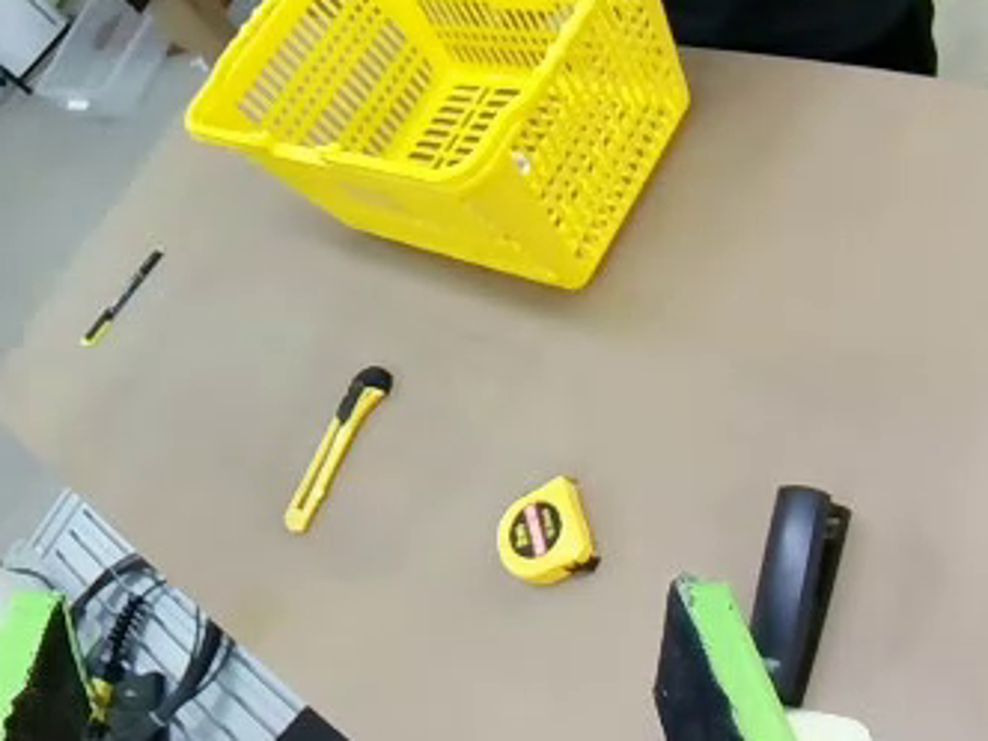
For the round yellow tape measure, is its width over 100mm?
No.
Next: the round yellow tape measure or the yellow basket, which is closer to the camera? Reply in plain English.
The round yellow tape measure is closer to the camera.
